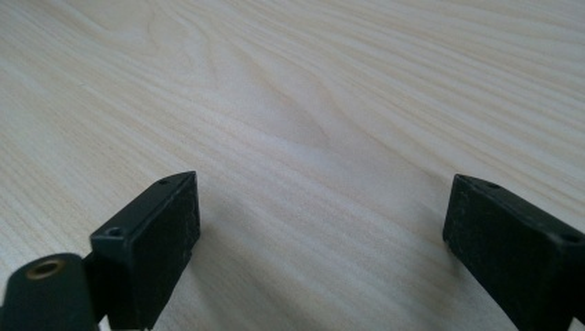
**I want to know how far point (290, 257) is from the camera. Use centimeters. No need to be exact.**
About 10 centimeters.

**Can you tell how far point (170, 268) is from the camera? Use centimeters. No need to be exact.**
Somewhere near 7 centimeters.

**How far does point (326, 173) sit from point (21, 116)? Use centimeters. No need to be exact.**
Straight line: 13 centimeters.

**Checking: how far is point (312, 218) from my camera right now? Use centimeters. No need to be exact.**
10 centimeters or so.

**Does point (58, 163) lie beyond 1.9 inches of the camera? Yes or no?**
yes

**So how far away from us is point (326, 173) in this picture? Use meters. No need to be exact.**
Around 0.11 meters.

